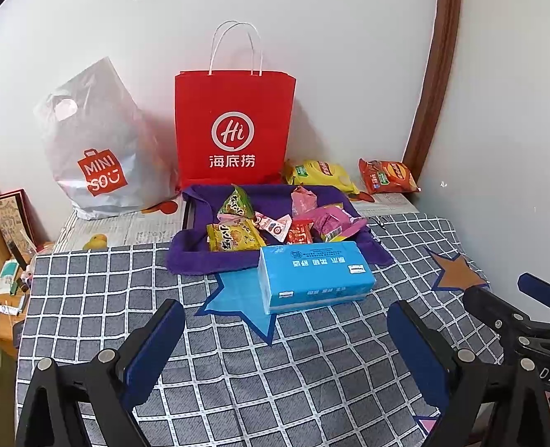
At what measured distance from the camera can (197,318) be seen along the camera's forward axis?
317 mm

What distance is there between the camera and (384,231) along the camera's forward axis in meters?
0.512

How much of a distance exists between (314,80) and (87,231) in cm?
62.5

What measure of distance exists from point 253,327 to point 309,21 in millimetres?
642

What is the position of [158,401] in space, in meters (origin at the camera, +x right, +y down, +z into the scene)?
(-0.136, 0.201, 0.215)

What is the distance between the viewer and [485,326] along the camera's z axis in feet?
1.052

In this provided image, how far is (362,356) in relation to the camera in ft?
0.943

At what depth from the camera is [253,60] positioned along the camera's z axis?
497 mm

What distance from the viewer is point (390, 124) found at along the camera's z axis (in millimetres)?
678

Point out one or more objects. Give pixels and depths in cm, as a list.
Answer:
- red paper bag [235,125]: 46.4 cm
- grey plastic bag [97,150]: 36.4 cm
- blue tissue pack [315,275]: 33.0 cm
- checked cloth [249,377]: 26.0 cm
- purple fabric tray [191,249]: 39.9 cm

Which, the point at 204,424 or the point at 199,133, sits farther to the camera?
the point at 199,133

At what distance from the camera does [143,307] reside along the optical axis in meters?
0.314

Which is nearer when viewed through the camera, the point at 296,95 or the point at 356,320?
the point at 356,320

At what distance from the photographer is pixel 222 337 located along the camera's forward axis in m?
0.300

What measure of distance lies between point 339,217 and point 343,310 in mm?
162

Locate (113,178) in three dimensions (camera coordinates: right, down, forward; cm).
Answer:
(-31.1, -8.9, 41.2)

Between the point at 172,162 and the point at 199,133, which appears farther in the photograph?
the point at 172,162

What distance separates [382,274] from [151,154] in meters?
0.491
